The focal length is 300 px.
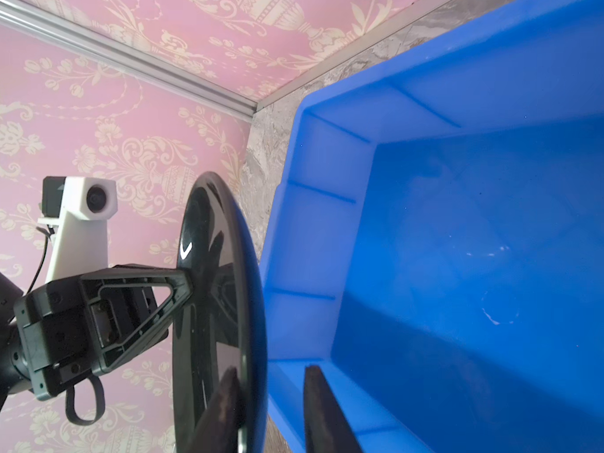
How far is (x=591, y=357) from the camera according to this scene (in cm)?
16.9

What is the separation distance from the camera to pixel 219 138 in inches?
27.28

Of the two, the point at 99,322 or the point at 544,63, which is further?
the point at 99,322

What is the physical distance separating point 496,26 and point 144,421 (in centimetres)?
84.9

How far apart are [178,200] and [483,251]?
600 millimetres

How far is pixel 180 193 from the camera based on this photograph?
65.6 centimetres

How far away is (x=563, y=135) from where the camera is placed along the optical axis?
0.630 ft

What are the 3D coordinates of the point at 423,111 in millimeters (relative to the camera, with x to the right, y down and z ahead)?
(85, -77, 220)

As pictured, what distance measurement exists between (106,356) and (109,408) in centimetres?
58.5

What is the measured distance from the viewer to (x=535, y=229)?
0.196 metres

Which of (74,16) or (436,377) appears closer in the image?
(436,377)

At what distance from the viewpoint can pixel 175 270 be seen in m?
0.202

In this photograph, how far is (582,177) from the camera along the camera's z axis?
0.598 ft

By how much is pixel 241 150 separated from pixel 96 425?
0.652 m

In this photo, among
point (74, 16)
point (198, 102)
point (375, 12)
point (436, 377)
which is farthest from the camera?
point (198, 102)

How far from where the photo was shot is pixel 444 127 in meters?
0.237

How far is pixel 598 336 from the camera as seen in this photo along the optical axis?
0.552ft

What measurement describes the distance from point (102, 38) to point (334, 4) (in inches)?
17.98

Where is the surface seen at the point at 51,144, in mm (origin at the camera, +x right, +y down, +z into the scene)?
(-480, -147, 516)

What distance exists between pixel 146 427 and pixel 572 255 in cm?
81.4

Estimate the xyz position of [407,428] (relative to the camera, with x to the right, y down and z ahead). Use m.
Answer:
(0.077, 0.140, 0.240)

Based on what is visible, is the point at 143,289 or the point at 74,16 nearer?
the point at 143,289

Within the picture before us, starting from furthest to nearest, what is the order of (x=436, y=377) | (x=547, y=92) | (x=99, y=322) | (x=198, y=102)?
(x=198, y=102) → (x=436, y=377) → (x=99, y=322) → (x=547, y=92)
